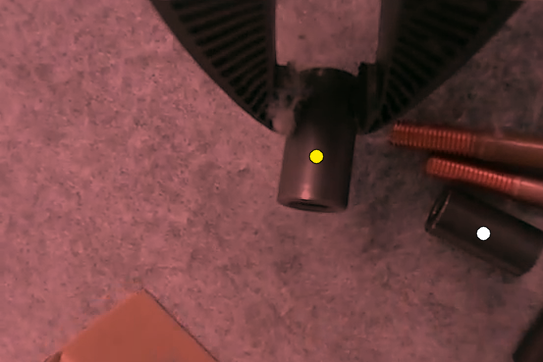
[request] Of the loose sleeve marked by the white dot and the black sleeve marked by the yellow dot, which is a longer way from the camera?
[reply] the loose sleeve
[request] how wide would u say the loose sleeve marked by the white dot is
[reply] 1.7 cm
